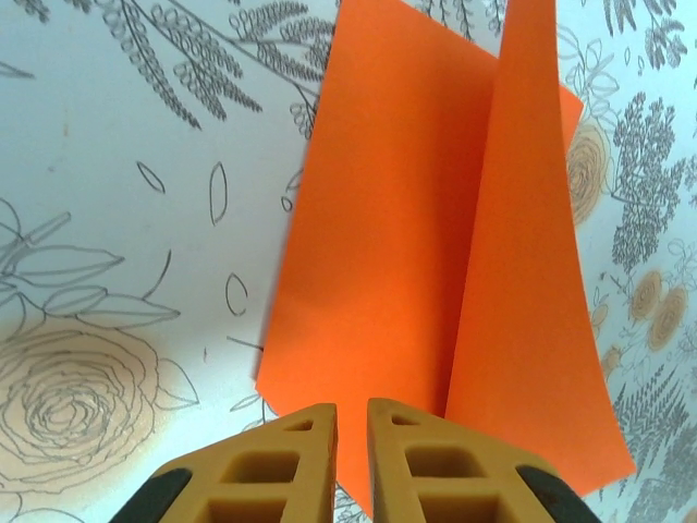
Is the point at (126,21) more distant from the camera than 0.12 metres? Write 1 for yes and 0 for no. 0
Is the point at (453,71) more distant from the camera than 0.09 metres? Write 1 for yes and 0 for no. 1
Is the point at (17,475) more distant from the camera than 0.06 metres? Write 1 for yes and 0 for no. 1
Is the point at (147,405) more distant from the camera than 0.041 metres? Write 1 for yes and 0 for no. 1
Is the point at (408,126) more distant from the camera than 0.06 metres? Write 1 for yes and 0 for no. 1
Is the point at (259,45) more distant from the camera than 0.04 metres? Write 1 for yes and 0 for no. 1
